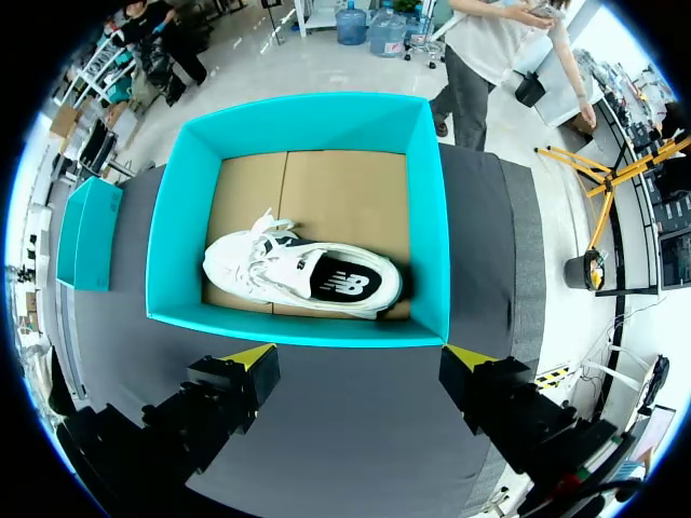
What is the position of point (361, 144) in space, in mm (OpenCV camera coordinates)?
(1, -202, 338)

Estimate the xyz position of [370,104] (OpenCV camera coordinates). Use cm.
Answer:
(1.3, -21.3, 24.3)

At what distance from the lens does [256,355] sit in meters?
0.091

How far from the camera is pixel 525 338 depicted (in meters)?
0.340

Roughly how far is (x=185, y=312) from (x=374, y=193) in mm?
335

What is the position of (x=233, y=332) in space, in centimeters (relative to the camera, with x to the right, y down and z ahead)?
(-12.8, 6.8, 19.6)

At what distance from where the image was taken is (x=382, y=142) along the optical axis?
33.2 cm

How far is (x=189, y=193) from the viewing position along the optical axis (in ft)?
0.905

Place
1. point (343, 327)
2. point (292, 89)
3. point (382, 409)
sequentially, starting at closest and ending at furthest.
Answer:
point (343, 327), point (382, 409), point (292, 89)

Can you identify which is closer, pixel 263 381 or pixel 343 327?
pixel 263 381

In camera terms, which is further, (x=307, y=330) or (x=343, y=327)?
(x=343, y=327)

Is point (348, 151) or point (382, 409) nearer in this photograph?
point (382, 409)

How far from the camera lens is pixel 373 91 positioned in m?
1.248

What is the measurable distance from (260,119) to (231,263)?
0.701 feet

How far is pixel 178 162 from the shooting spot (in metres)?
0.234

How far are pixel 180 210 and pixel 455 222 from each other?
1.466ft

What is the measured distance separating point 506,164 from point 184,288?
649mm

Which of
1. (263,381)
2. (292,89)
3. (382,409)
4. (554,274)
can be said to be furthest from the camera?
(292,89)

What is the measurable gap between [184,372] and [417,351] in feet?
1.496

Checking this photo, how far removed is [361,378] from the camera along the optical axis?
1.078 ft

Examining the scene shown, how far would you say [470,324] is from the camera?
0.340 meters

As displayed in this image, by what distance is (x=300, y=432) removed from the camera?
31.4cm

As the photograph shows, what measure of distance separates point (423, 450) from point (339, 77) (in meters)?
2.030
